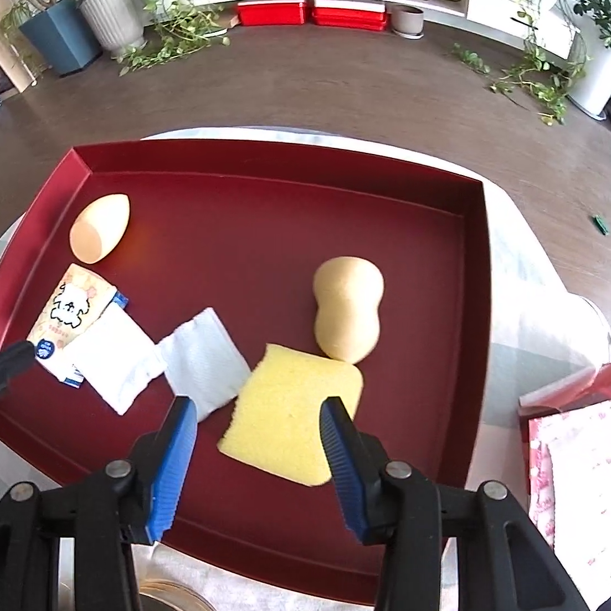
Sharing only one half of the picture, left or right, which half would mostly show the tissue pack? left
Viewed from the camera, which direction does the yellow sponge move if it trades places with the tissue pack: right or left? left
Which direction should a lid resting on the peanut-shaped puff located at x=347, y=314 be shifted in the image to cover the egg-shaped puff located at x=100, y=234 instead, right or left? left
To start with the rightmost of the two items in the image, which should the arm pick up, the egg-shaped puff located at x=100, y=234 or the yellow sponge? the yellow sponge
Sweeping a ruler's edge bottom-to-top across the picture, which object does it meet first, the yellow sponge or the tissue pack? the yellow sponge
